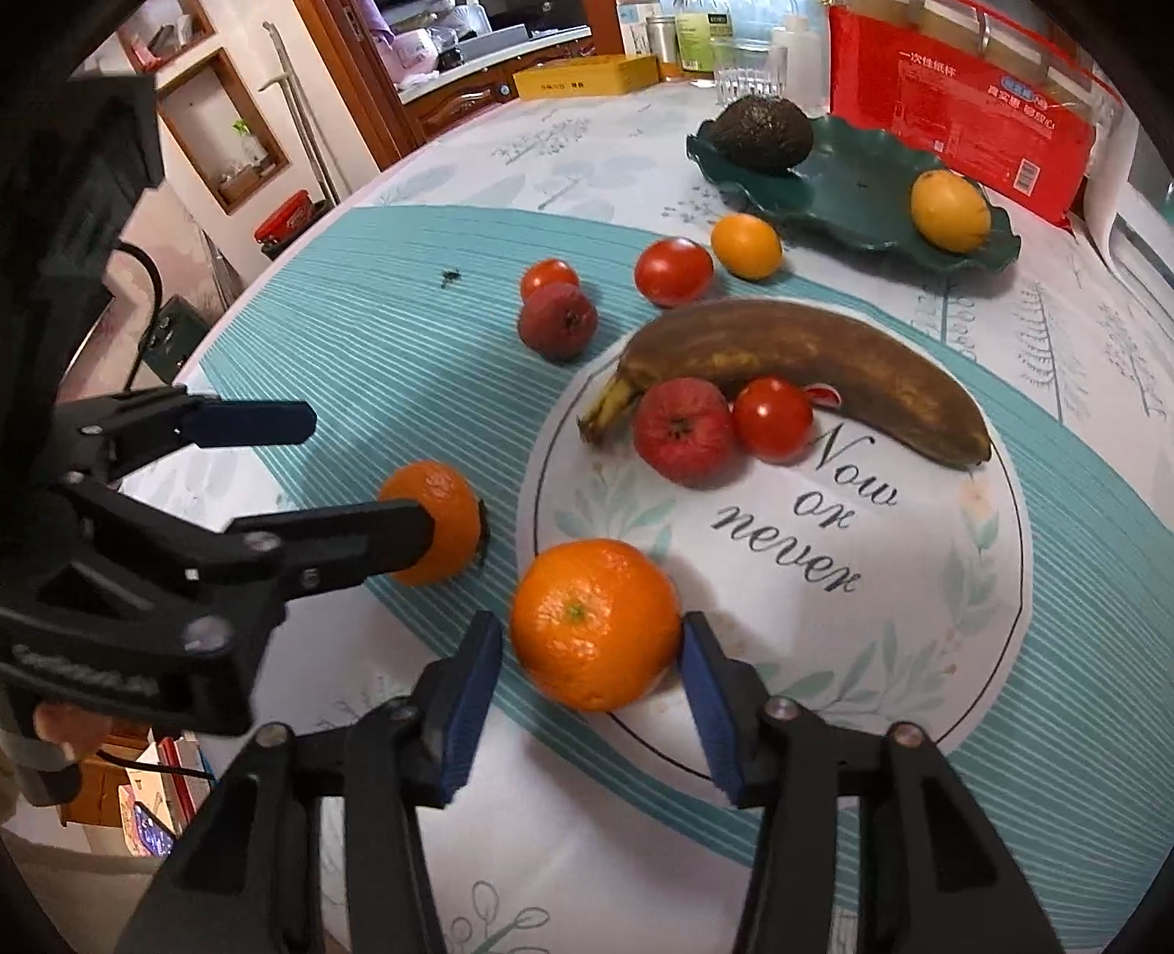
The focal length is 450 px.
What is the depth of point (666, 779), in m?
0.112
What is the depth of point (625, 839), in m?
0.106
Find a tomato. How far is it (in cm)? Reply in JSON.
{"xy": [770, 419], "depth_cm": 13.1}
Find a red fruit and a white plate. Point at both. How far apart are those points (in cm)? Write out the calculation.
Red fruit: pixel (682, 434), depth ≈ 12.9 cm
White plate: pixel (917, 624), depth ≈ 11.4 cm
Offset in the image plane ≈ 9.9 cm
Depth offset = 12.9 - 11.4 = 1.5 cm
Straight-line distance = √(offset in the image plane² + depth offset²) = √(9.9² + 1.5²) = 10.0 cm
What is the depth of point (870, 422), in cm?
13.7
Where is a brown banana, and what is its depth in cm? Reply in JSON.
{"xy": [800, 360], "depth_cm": 13.1}
